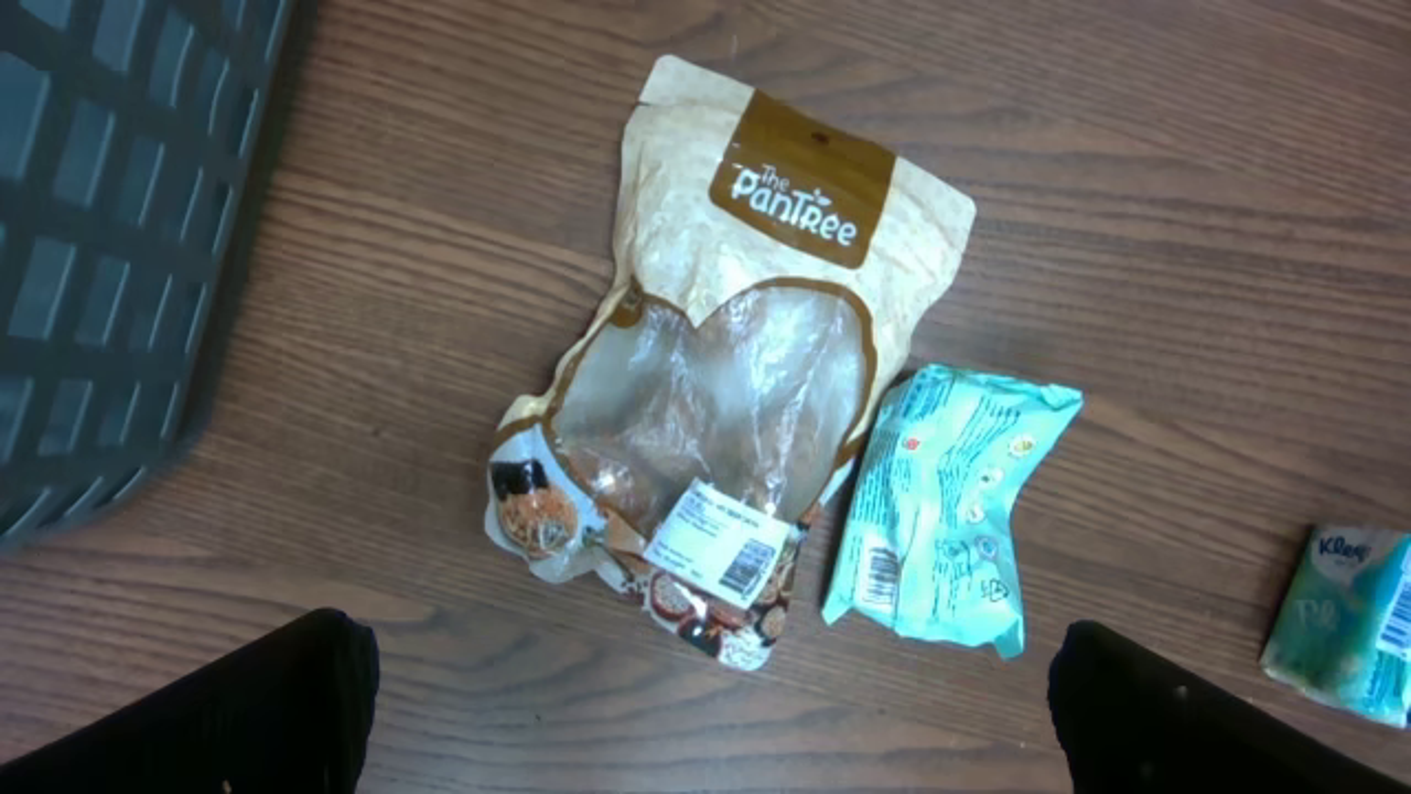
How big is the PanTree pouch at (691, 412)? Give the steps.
True span: about 21.1 cm
Opposite edges: (611, 586), (824, 125)
Span in the image = sqrt((824 - 611)^2 + (586 - 125)^2) = 508 px
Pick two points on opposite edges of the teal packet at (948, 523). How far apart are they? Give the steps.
True span: about 11.3 cm
Opposite edges: (920, 638), (985, 373)
Span in the image = sqrt((985 - 920)^2 + (638 - 373)^2) = 273 px
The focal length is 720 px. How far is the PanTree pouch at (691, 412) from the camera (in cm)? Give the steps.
Distance = focal length * true span / span in the image = 720 * 21.1 / 508 = 29.9 cm
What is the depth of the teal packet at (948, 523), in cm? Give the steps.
Distance = focal length * true span / span in the image = 720 * 11.3 / 273 = 29.8 cm
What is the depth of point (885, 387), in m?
0.31
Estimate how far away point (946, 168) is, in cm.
32.4
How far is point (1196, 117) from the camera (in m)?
0.33
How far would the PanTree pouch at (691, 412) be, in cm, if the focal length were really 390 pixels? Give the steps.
Distance = focal length * true span / span in the image = 390 * 21.1 / 508 = 16.2 cm
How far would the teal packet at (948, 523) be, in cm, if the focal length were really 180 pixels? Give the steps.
Distance = focal length * true span / span in the image = 180 * 11.3 / 273 = 7.5 cm
